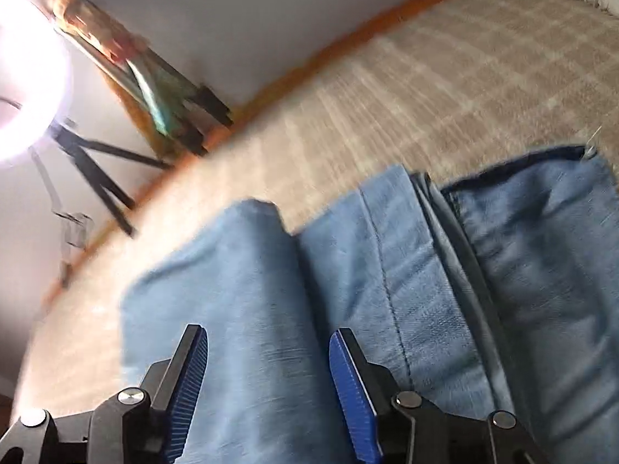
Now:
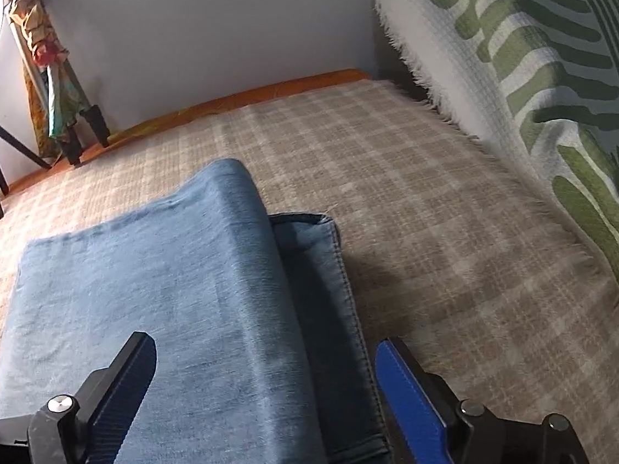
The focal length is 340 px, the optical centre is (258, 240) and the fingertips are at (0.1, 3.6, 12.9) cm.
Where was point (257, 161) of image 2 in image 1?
[429, 92]
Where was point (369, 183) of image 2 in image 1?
[572, 93]
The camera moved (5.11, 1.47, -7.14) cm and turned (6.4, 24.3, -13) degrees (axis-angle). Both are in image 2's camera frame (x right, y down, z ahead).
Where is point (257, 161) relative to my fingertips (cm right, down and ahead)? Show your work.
Match in image 1: (429, 92)
Lens distortion: too large to triangulate
Depth by eye ≈ 35.9 cm
Right of the camera ≈ -0.1 cm
Down from the camera ≈ -8.5 cm
From the fingertips = (right, down, depth) − fingertips = (-0.1, -8.5, 35.9) − (0.1, 3.6, 12.9) = (-0.2, -12.1, 23.0) cm
Between the fingers? no
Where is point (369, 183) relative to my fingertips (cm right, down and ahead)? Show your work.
Match in image 1: (572, 93)
Lens distortion: too large to triangulate
Depth by eye ≈ 30.0 cm
Right of the camera ≈ 10.3 cm
Down from the camera ≈ -5.3 cm
From the fingertips = (right, down, depth) − fingertips = (10.3, -5.3, 30.0) − (0.1, 3.6, 12.9) = (10.2, -8.9, 17.1) cm
Between the fingers? no
